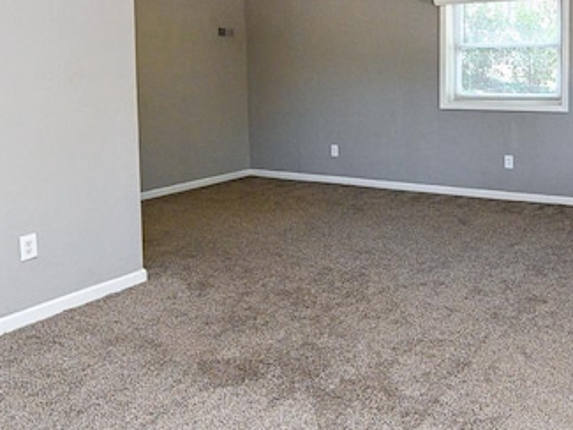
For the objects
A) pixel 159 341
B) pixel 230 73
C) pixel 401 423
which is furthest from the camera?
pixel 230 73

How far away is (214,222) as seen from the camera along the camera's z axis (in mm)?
5915

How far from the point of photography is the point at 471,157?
6691 millimetres

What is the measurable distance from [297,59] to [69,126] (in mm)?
4210

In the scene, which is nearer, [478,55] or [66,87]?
[66,87]

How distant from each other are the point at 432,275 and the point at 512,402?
5.53 ft

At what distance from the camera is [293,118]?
25.8 feet

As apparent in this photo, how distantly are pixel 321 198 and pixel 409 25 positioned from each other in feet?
6.09

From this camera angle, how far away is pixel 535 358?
2946mm

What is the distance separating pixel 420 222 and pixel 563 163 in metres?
1.54

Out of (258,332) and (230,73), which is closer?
(258,332)

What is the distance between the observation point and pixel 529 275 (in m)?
4.11

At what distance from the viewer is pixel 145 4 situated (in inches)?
270

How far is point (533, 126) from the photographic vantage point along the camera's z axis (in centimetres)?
625

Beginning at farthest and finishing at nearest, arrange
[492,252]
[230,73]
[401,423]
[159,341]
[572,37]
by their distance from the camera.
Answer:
1. [230,73]
2. [572,37]
3. [492,252]
4. [159,341]
5. [401,423]

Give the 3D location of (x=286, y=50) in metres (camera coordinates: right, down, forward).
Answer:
(0.01, -1.74, 7.76)

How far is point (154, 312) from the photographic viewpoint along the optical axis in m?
3.81

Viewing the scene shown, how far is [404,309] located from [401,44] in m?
3.94

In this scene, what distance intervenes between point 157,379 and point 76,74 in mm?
1711

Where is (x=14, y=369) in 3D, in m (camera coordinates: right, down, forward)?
(-1.10, 0.63, 3.19)

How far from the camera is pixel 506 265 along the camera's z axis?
4.36 metres

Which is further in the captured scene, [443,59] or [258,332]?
[443,59]

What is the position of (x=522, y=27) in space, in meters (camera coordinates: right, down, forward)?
(2.10, -1.68, 6.26)
